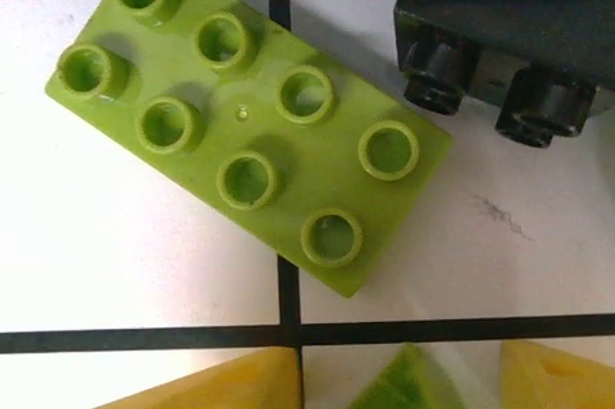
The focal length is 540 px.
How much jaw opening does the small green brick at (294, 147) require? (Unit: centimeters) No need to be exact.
3 centimeters.
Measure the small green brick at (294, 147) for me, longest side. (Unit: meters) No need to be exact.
0.06 meters.
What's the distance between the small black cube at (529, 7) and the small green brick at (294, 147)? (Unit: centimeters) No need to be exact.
4 centimeters.
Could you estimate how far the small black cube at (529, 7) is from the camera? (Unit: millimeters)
66 millimeters.
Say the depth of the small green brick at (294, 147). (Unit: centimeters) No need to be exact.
9 centimeters.
